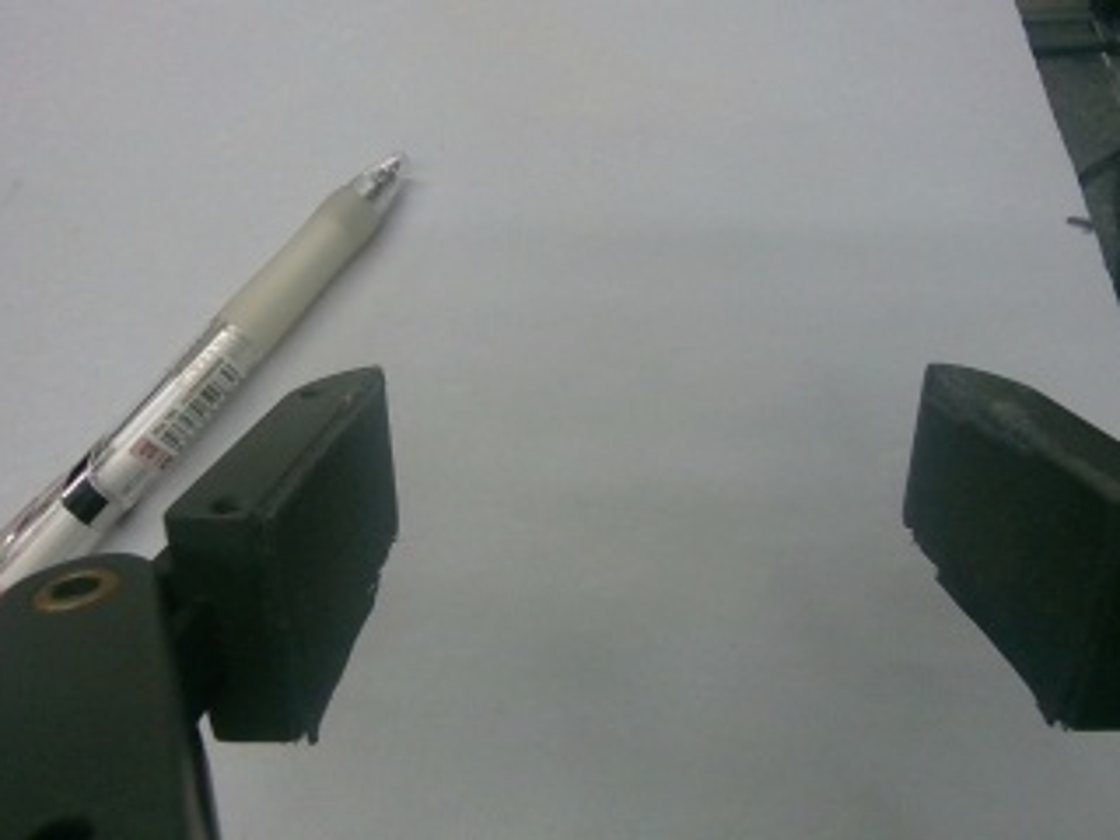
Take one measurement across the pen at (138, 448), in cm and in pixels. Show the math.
True size ≈ 1.1 cm
Edge pixels: (117, 427), (162, 471)
Apparent size = √((162 - 117)² + (471 - 427)²) = 63 px
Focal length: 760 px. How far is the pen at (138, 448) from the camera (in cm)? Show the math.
Distance from the camera = focal length × true size / apparent size = 760 × 1.1 / 63 = 13.3 cm
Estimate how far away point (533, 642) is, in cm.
12.6
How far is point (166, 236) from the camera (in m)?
0.17
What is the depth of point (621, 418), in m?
0.14
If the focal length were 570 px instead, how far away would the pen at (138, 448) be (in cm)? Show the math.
Distance from the camera = focal length × true size / apparent size = 570 × 1.1 / 63 = 10.0 cm
